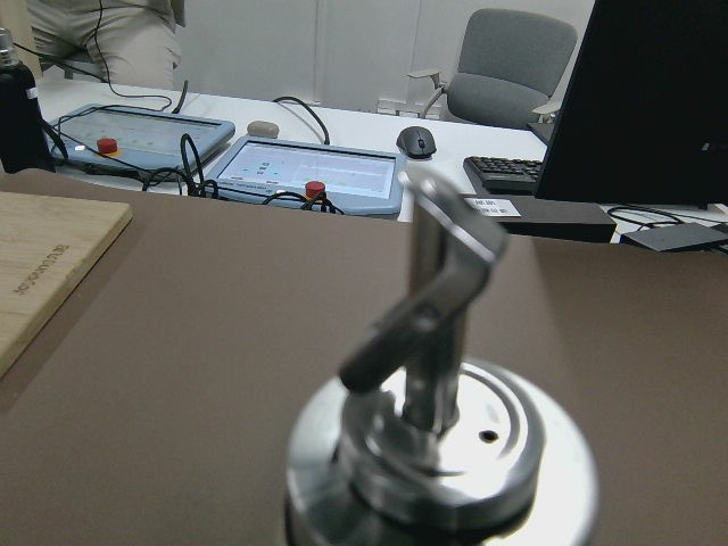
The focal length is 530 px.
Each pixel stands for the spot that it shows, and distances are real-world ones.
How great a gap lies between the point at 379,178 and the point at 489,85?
1421 mm

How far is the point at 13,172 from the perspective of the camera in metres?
0.664

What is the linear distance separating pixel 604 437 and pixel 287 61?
7.539 feet

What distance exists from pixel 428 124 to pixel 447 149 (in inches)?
5.72

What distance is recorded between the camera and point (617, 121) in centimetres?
54.5

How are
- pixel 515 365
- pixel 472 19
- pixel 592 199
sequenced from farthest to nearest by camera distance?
1. pixel 472 19
2. pixel 592 199
3. pixel 515 365

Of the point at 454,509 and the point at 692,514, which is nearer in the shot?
the point at 454,509

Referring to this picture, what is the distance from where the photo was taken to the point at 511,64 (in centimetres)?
202.8

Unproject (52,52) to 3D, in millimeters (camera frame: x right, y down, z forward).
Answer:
(-882, -617, 1479)

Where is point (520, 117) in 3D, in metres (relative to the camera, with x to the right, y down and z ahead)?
(0.578, -0.573, 1.961)

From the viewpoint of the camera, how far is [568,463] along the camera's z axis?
0.207 meters

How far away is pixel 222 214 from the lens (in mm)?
549

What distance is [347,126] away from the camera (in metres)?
1.108

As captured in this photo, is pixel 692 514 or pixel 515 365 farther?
pixel 515 365

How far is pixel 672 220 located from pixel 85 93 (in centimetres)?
116.9

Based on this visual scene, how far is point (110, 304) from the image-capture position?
0.416m

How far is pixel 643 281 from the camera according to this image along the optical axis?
1.697ft

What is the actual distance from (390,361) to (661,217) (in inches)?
32.93

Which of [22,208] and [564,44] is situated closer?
[22,208]

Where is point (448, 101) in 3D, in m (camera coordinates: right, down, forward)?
(0.344, -0.700, 2.170)

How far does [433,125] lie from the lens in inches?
46.05

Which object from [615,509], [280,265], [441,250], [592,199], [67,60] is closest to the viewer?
[441,250]

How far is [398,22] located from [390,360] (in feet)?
7.618
